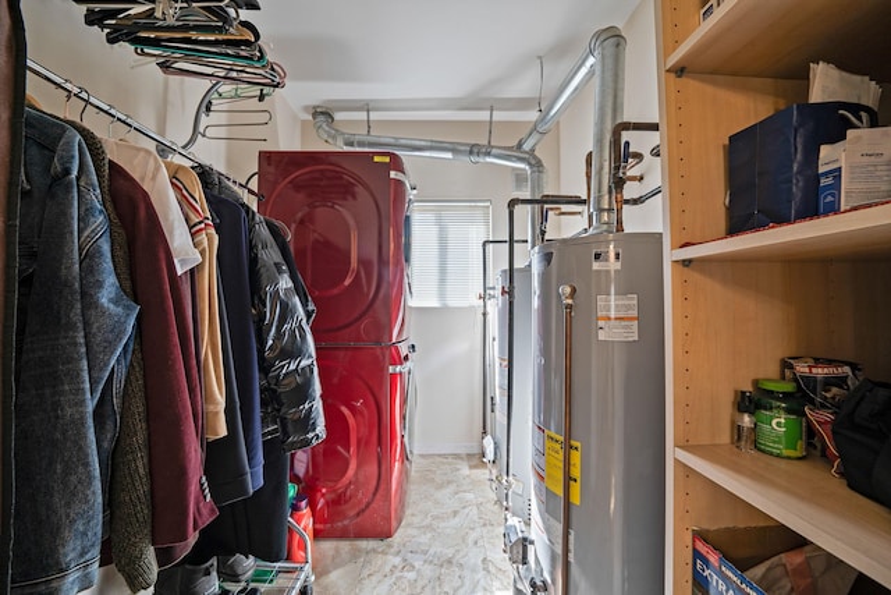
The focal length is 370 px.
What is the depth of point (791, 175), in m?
0.639
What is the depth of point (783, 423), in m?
0.746
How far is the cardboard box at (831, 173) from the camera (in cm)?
59.0
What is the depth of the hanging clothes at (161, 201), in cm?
78.8
